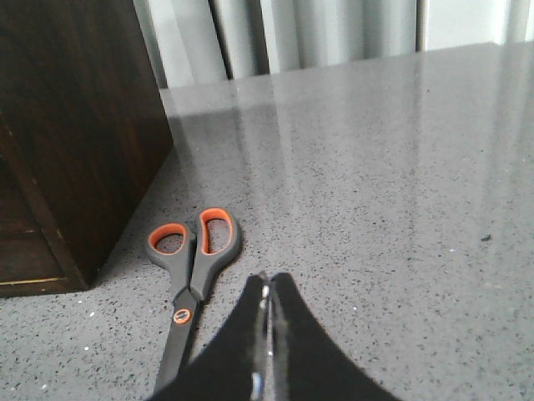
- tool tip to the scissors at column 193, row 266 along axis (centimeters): 16
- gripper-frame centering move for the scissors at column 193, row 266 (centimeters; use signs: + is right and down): [-5, 8]
